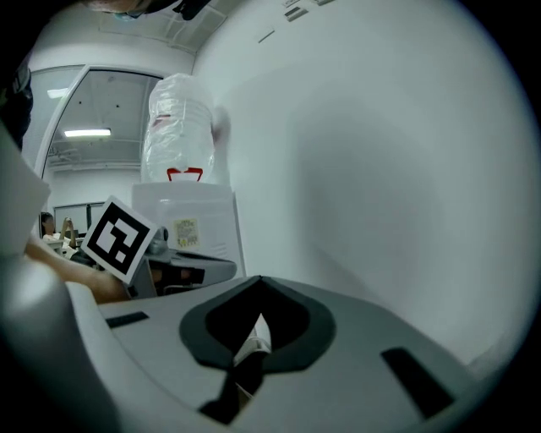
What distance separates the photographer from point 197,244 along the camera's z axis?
295 millimetres

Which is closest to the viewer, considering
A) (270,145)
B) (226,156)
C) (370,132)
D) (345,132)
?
(370,132)

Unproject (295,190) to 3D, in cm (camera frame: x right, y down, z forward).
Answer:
(5.7, -5.1, 25.3)

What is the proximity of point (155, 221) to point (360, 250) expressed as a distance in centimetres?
40.3

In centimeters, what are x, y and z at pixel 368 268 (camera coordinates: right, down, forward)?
(16.9, 8.8, 17.3)

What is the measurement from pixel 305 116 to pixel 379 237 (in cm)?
26.1

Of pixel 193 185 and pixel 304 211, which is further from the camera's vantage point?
pixel 193 185

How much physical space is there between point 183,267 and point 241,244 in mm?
264

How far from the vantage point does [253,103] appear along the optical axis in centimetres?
30.2

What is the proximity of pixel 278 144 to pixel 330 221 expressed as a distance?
20.0 centimetres

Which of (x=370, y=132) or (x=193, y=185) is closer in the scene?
(x=370, y=132)

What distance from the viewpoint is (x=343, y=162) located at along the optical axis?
0.19 metres

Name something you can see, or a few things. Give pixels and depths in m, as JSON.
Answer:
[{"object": "plastic-wrapped bottle", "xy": [181, 127], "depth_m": 0.288}]

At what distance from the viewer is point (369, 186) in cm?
16.4

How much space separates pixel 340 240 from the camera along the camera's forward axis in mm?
204

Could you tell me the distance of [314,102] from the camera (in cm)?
19.8

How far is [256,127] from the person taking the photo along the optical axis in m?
0.30

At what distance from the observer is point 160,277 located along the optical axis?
11.6cm
